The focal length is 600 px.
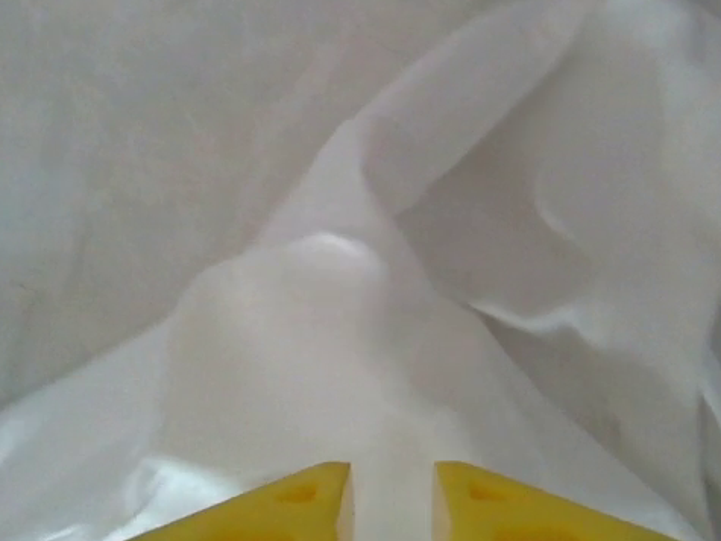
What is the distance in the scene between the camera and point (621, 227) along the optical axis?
0.592 ft

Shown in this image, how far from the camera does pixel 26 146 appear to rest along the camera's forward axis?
34.3cm

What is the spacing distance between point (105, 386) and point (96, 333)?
28 mm

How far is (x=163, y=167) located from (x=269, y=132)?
65mm

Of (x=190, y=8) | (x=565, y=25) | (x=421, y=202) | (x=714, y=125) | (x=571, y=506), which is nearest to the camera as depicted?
(x=571, y=506)

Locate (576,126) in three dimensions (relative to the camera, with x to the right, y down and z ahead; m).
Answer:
(0.069, -0.046, 0.187)

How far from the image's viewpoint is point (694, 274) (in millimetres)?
170

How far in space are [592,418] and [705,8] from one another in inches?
4.99

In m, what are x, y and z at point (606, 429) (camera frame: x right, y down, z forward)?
(0.077, 0.050, 0.183)

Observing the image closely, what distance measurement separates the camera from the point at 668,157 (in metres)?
0.173

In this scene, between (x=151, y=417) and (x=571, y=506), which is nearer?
(x=571, y=506)

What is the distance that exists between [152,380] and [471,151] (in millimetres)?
187

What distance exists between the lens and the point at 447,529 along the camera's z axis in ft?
0.236

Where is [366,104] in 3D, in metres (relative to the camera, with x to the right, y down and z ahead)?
(0.002, -0.063, 0.227)

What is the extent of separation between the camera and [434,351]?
0.599 ft

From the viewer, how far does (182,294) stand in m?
0.280

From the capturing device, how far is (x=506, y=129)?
0.199 m

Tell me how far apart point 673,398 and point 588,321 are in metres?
0.033

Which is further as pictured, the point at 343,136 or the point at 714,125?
the point at 343,136

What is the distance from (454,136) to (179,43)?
0.149 metres

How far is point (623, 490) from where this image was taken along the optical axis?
17.6 centimetres

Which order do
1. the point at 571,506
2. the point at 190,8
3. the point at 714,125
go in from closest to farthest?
the point at 571,506 < the point at 714,125 < the point at 190,8

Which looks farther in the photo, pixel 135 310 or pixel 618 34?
pixel 135 310
